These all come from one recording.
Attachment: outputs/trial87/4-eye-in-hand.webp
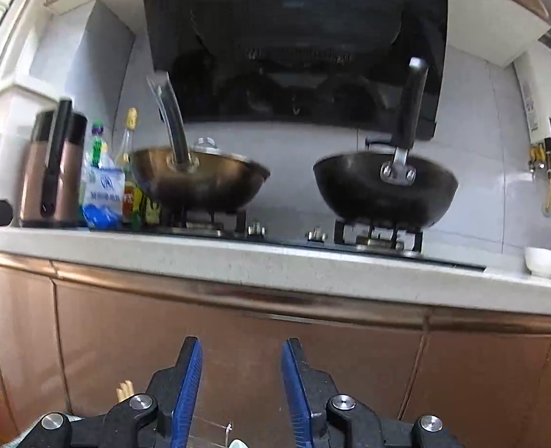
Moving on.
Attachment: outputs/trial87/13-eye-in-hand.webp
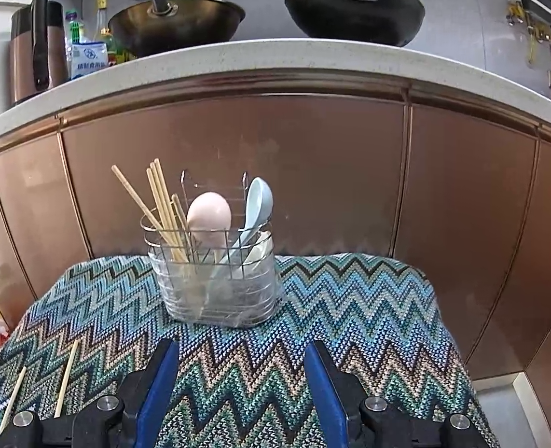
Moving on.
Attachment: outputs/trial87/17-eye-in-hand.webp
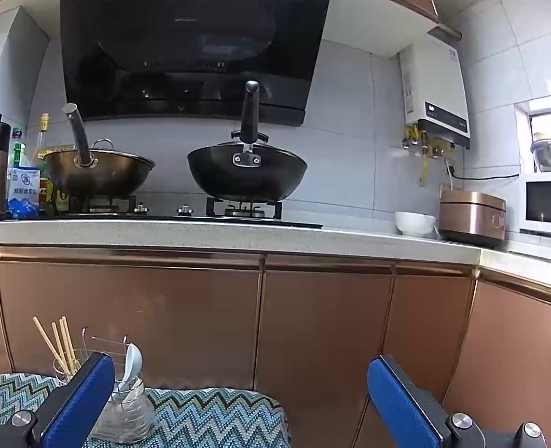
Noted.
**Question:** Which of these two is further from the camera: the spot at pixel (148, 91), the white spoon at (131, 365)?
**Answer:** The farther one is the spot at pixel (148, 91).

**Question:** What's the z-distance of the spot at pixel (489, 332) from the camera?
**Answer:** 23.7 in, roughly.

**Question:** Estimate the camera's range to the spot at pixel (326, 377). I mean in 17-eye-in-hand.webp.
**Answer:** 23.5 in from the camera.

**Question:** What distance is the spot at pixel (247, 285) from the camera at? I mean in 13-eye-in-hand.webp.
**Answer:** Roughly 12.3 in from the viewpoint.

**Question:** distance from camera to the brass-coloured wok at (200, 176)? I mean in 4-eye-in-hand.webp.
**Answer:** Roughly 22.4 in from the viewpoint.

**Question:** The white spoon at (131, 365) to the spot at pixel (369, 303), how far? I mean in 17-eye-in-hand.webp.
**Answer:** Looks like 19.2 in.

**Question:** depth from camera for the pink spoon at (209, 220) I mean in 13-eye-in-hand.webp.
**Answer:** Its depth is about 11.3 in.

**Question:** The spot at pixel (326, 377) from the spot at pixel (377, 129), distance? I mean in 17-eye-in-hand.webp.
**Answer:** They're about 41.6 in apart.

